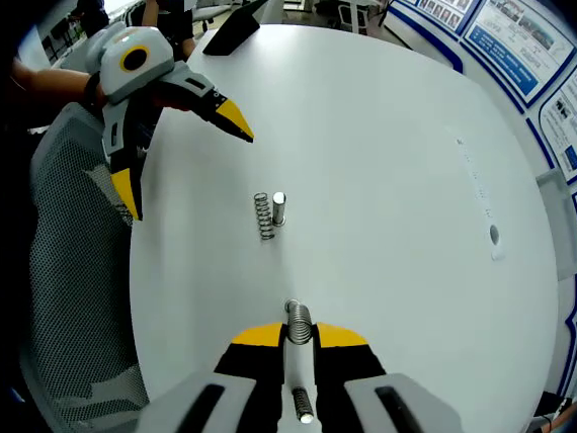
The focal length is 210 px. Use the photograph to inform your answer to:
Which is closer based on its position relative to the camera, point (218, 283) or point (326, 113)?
point (218, 283)

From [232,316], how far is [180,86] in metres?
0.24

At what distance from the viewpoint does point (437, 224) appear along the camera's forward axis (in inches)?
10.23

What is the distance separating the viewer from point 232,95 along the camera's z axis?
0.31 metres

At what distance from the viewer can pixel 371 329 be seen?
206 mm

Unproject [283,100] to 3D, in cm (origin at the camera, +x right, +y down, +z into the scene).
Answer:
(-0.9, -18.9, 31.3)

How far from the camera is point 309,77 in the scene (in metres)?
0.34

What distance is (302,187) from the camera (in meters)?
0.26

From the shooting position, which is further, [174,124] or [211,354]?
[174,124]

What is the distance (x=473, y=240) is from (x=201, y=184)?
0.42 metres

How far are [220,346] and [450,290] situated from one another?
0.31m

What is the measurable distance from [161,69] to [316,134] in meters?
0.22

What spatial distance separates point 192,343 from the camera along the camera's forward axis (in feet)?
0.61

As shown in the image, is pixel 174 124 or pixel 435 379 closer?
pixel 435 379

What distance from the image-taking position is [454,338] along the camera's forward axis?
20.1 centimetres

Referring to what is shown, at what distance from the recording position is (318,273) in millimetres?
226

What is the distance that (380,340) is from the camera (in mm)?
202

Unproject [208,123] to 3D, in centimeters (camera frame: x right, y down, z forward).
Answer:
(-12.3, -14.0, 28.6)

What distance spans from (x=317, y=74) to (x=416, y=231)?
338mm

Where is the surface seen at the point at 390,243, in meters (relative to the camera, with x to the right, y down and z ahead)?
(0.126, 0.033, 0.244)

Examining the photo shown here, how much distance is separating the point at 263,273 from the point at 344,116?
0.27m
